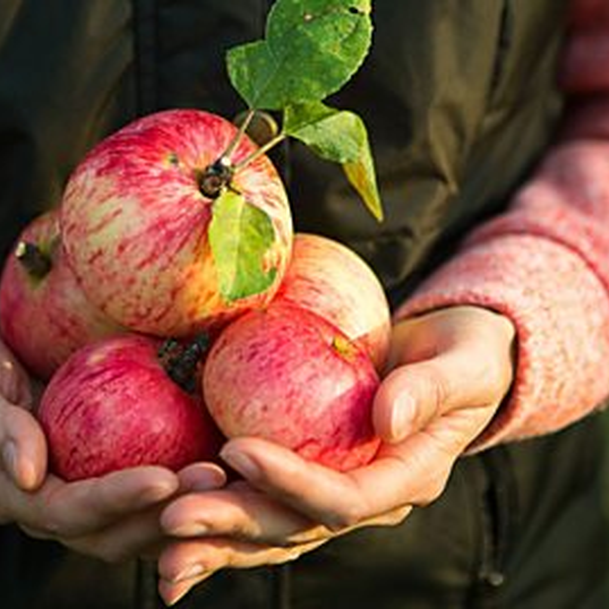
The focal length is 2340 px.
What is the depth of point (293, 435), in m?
0.782
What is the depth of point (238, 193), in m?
0.776
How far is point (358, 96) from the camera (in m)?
0.862
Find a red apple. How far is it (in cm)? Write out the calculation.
Position in the image: (164, 222)
Endpoints: (139, 329), (191, 112)
Apparent span = sqrt((191 - 139)^2 + (329 - 112)^2) = 223 px
True span ≈ 7.5 cm
Distance from the camera = focal length * true span / apparent span = 2340 * 7.5 / 223 = 78.7 cm
